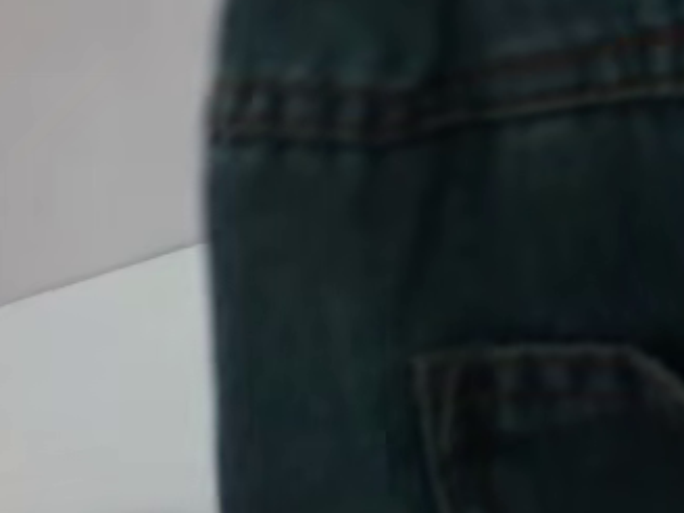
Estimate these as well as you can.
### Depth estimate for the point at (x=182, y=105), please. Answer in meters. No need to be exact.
It's 0.53 m away.

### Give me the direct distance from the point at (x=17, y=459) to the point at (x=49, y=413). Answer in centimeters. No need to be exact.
approx 3 cm

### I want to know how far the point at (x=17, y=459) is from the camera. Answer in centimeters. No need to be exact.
Looks like 37 cm.

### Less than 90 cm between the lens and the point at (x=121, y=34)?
Yes.

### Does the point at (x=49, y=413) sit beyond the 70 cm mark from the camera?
No.

